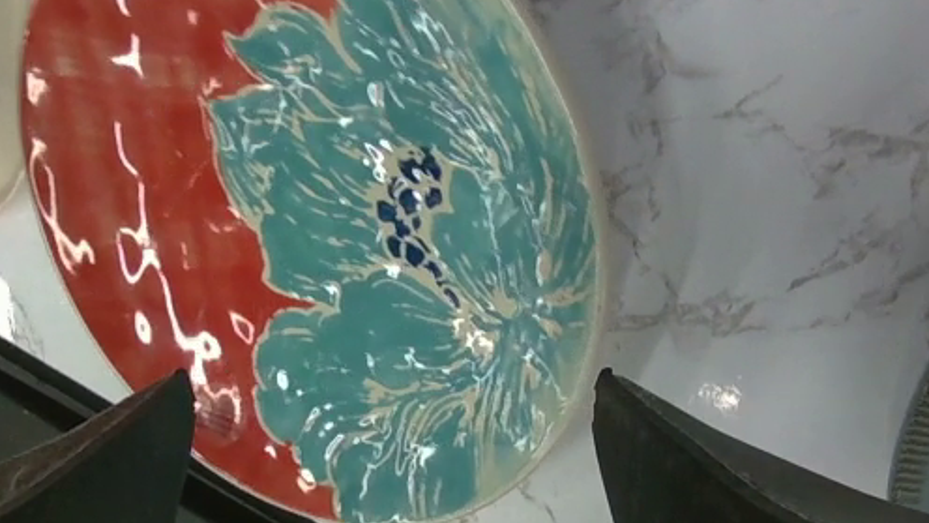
Q: Measure the sideways offset of the marble located at [768, 17] from the jaws.
A: Right by 8.5 cm
Q: By how much should the gripper move forward to bring its tips level with the marble located at [768, 17]?
A: ~7.2 cm
